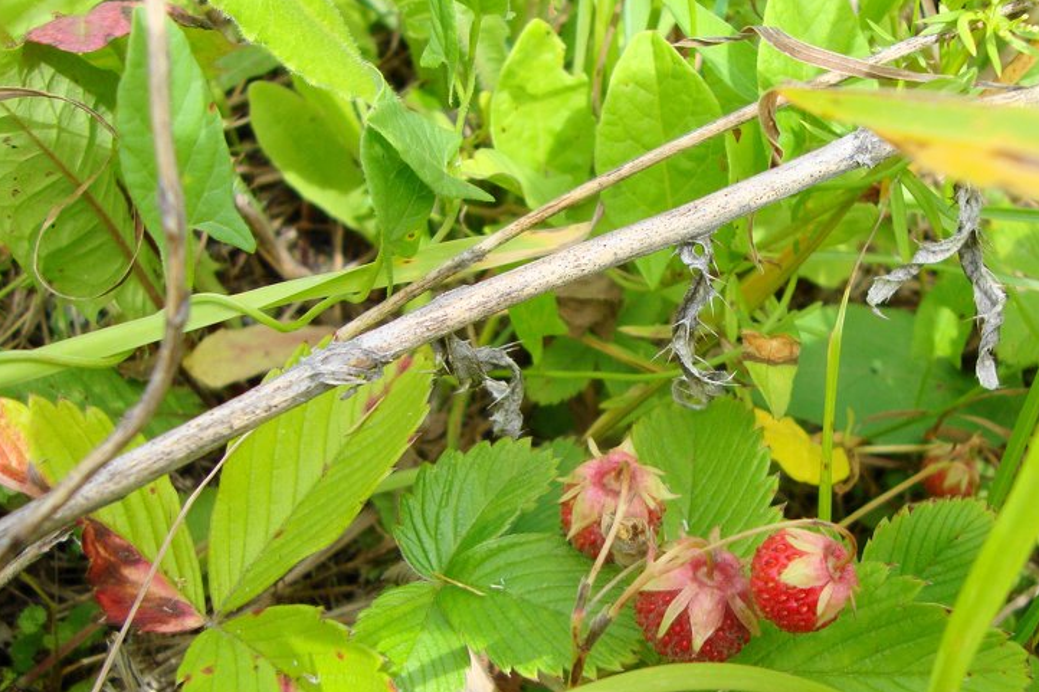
Input: I'm curious how long the strawberry cluster is. Give it in meters. Round it. Digits only.
Output: 0.03
Input: Please tell me the depth of the strawberry cluster as seen from the camera. Give it in meters. Round it. Digits only.
Output: 0.17
Input: Is the wild strawberry at pixel (695, 603) more than 0.03 m in width? (Y/N)
Output: N
Input: How far does the camera sit from the broad green leaf at pixel (872, 671)? Give it in meters. Round it. Digits only.
Output: 0.17
